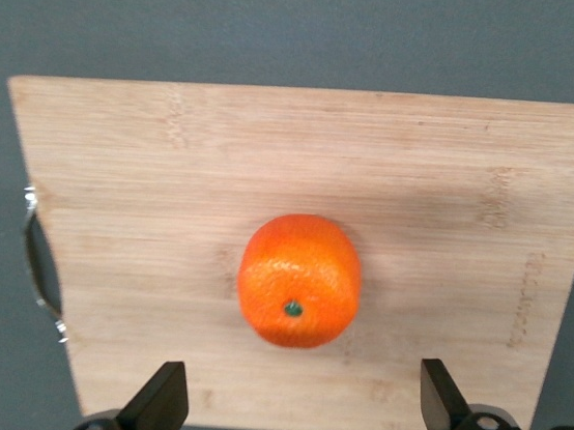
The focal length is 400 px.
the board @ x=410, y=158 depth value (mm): 223
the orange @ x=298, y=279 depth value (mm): 192
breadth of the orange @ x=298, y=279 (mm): 63
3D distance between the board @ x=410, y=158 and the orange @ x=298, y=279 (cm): 9.2
